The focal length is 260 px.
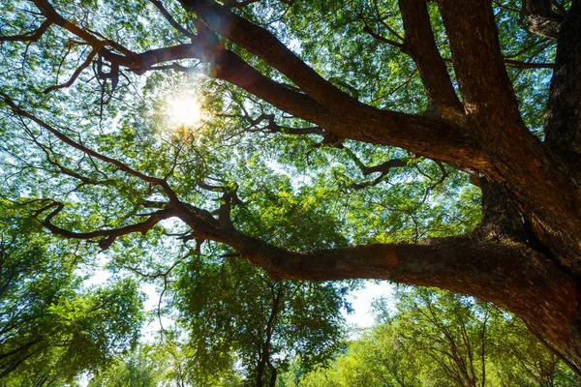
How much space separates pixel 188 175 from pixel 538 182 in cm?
653

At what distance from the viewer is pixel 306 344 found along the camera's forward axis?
827cm

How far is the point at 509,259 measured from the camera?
9.16 ft

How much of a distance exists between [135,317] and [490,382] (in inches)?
1340

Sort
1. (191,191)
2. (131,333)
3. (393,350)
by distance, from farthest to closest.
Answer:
1. (393,350)
2. (131,333)
3. (191,191)

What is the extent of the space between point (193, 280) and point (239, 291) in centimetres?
152

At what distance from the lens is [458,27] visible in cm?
212

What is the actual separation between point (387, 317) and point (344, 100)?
1958 centimetres

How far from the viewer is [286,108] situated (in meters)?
3.24

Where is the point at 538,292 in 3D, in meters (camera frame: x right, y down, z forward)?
(2.45, 0.98, 2.57)

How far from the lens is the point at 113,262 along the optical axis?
9805 millimetres

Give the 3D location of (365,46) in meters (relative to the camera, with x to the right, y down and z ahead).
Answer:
(1.85, -3.61, 6.42)

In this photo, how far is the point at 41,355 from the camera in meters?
14.0

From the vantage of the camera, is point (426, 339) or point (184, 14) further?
point (426, 339)

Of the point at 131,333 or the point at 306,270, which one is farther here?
the point at 131,333

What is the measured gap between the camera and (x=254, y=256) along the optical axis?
14.6 feet

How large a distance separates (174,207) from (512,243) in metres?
5.29

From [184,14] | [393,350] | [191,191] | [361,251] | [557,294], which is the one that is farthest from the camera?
[393,350]

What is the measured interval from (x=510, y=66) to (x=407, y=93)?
6.72ft

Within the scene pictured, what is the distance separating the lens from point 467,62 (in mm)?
2182

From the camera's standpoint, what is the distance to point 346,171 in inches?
358

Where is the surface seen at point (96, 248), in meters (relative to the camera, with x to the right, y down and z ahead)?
(-7.04, 1.99, 9.47)

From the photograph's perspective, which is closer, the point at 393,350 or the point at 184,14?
the point at 184,14
